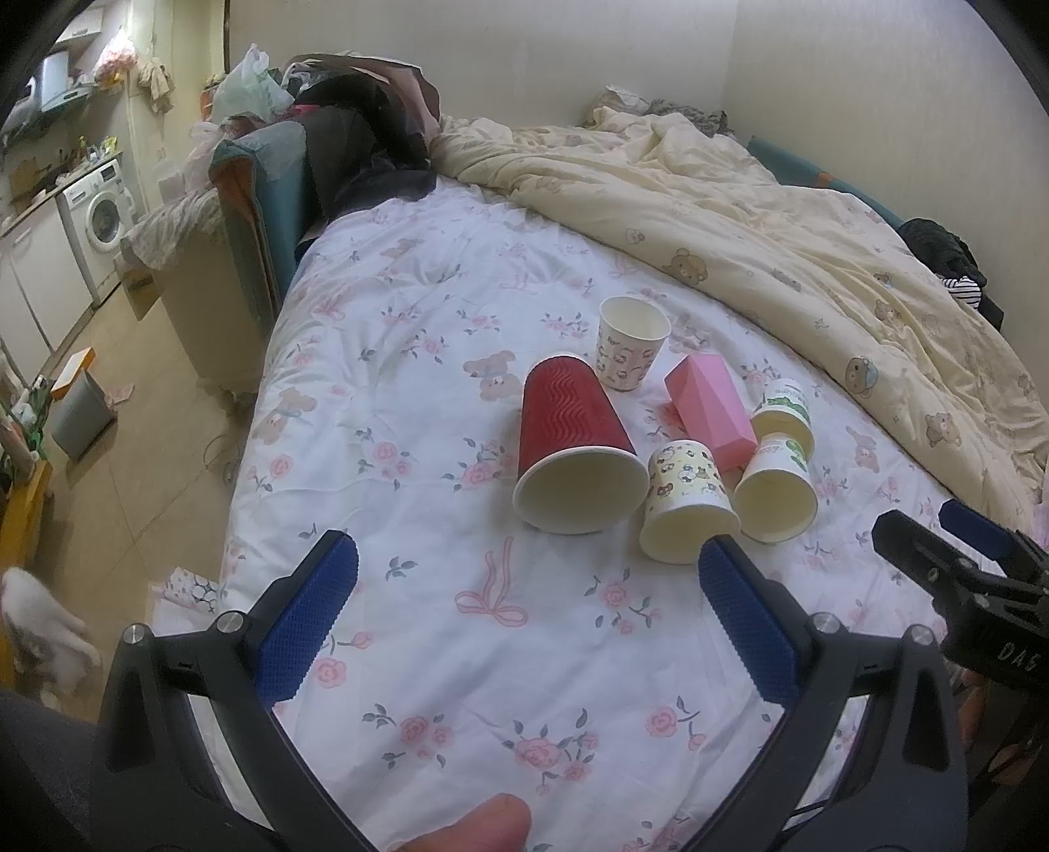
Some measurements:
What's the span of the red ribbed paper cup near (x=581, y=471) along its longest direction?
roughly 12.4 cm

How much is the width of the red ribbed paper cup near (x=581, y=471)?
roughly 7.3 cm

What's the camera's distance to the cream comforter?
roughly 54.6 cm

